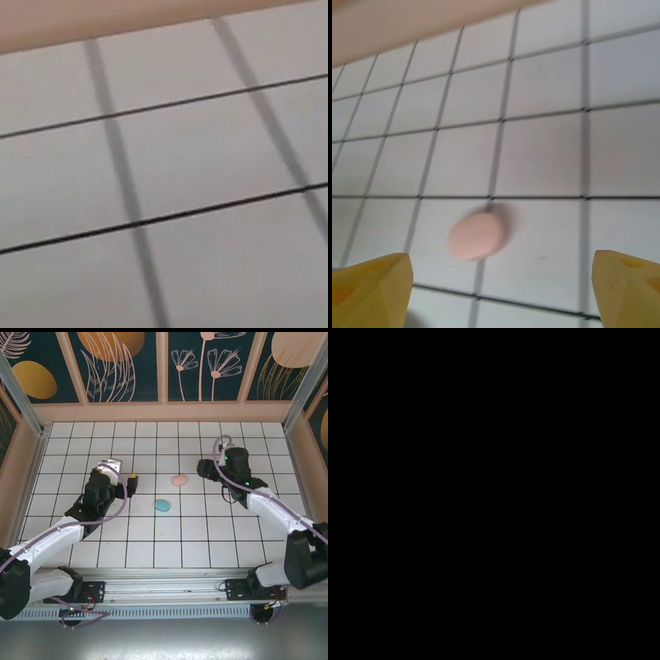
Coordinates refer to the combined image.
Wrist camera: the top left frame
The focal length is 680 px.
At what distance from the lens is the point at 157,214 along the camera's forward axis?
38.4cm

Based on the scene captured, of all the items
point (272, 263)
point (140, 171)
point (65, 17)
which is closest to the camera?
point (272, 263)

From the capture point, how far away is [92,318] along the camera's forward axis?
33.4 cm

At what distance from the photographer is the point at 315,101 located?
44.9 cm

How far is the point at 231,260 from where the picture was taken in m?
0.355

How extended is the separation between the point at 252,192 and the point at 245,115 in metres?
0.071

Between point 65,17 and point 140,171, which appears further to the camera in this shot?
point 65,17

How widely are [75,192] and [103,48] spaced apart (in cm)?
15.0

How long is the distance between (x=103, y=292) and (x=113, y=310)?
0.012 metres

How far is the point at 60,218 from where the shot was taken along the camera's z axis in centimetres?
38.7

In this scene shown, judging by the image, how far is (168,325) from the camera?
0.328 metres

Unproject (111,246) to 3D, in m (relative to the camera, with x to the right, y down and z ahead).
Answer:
(-0.028, 0.045, 0.369)

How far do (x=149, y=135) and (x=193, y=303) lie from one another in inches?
5.27

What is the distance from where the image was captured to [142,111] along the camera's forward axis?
1.486 feet

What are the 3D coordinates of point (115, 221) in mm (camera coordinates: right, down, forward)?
(-27, 33, 382)

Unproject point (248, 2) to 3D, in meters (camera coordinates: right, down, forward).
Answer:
(0.068, -0.128, 0.545)

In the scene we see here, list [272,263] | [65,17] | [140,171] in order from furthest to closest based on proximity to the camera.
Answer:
[65,17] → [140,171] → [272,263]

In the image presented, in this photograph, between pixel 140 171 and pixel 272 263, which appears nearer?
pixel 272 263

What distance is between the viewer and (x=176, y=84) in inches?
18.61

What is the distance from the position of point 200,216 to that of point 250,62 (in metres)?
0.153

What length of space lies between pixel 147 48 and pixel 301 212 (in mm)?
194

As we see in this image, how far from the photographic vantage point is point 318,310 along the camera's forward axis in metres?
0.328
